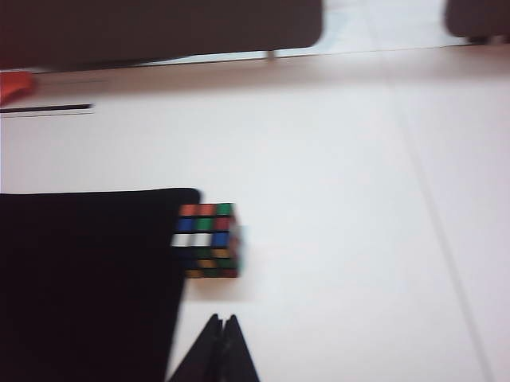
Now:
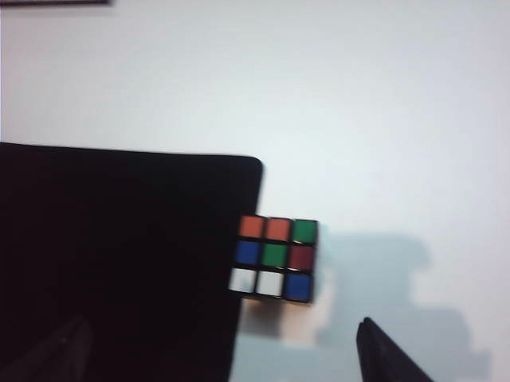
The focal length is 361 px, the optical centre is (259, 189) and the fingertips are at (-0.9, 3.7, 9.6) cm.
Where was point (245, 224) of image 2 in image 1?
[184, 209]
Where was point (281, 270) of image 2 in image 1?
[209, 232]
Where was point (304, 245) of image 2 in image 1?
[225, 216]
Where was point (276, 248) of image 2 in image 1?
[205, 220]
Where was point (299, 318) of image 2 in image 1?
[229, 286]
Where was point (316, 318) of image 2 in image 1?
[242, 284]
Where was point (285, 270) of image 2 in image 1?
[212, 231]
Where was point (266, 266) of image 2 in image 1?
[198, 230]
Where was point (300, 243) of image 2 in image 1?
[222, 215]
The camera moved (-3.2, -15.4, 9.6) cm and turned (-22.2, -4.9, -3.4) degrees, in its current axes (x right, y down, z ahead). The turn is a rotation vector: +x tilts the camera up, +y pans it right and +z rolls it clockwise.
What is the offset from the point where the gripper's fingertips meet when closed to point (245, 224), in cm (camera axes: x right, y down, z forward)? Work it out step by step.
Same point in image 1: (184, 209)
Lens distortion: small
With the camera's turn undone = (184, 209) rotated by (22.2, 4.9, 3.4) degrees = (216, 61)
Parallax in y = 61 - 224 = -163 px
Pixels from centre = 61 - 189 = -128 px
Depth = (focal length · move down - pixels from centre · move ahead) / parallax = (361 · (-15.4) - (-128) · 9.6) / (-163) = (-5559.4 - (-1228.8)) / (-163) = -4330.6 / (-163) = 26.6 cm
Right of the camera = (x - centre x) · depth / focal length = (245 - 259) · 26.6 / 361 = -1.0 cm
Down from the camera = (y - centre y) · depth / focal length = (224 - 189) · 26.6 / 361 = 2.6 cm
Offset = (right, down, depth) - fingertips = (-1.0, 2.6, 26.6) - (-0.9, 3.7, 9.6) = (-0.1, -1.1, 17.0) cm
Is that point where the fingertips would close? no
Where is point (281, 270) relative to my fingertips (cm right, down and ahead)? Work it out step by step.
Same point in image 1: (209, 232)
Lens distortion: small
With the camera's turn undone = (209, 232) rotated by (22.2, 4.9, 3.4) degrees = (241, 88)
Parallax in y = 88 - 270 = -182 px
Pixels from centre = 88 - 189 = -101 px
Depth = (focal length · move down - pixels from centre · move ahead) / parallax = (361 · (-15.4) - (-101) · 9.6) / (-182) = (-5559.4 - (-969.6)) / (-182) = -4589.8 / (-182) = 25.2 cm
Right of the camera = (x - centre x) · depth / focal length = (281 - 259) · 25.2 / 361 = 1.5 cm
Down from the camera = (y - centre y) · depth / focal length = (270 - 189) · 25.2 / 361 = 5.7 cm
Offset = (right, down, depth) - fingertips = (1.5, 5.7, 25.2) - (-0.9, 3.7, 9.6) = (2.4, 2.0, 15.6) cm
Is that point where the fingertips would close? no
